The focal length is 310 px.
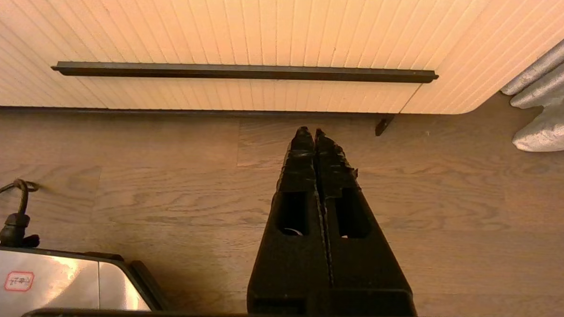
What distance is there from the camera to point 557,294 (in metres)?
0.606

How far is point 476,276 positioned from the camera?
0.617m

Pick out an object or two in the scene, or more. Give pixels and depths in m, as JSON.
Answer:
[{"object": "floor", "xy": [453, 199], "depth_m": 0.672}]

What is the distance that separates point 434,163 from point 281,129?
364 mm

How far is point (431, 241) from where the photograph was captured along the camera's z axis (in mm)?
641

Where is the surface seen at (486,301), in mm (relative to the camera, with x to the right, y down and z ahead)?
(408, 285, 599)

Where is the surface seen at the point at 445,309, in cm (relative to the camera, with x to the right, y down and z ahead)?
(32.3, 29.8, 59.3)

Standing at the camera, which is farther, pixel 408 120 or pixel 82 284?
pixel 408 120

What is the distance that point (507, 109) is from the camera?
744mm

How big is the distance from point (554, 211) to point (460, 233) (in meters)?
0.223

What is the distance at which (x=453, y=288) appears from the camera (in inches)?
23.91

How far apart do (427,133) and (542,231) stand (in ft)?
1.039

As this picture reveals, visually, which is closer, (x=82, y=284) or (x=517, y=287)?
(x=82, y=284)

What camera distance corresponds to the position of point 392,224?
653 millimetres

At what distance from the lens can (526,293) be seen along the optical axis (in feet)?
1.988

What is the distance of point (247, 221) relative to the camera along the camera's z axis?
2.138ft

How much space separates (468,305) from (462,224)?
6.35 inches
